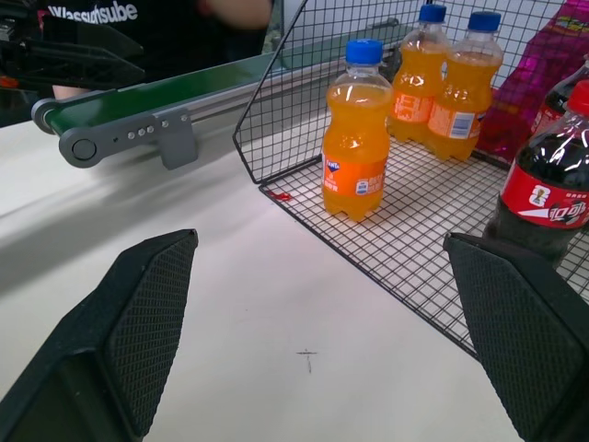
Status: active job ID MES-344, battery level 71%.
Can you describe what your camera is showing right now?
Two dark gripper fingers reach over a white surface toward a black wire mesh rack holding bottles of orange and dark soda, with a green conveyor belt and part of a person behind.
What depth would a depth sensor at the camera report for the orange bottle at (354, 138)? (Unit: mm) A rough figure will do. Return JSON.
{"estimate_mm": 311}
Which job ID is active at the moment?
MES-344
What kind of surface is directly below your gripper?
A smooth white tabletop
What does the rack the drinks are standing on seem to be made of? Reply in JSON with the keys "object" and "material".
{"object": "rack", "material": "black wire mesh, probably metal"}
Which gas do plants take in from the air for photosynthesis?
Carbon dioxide
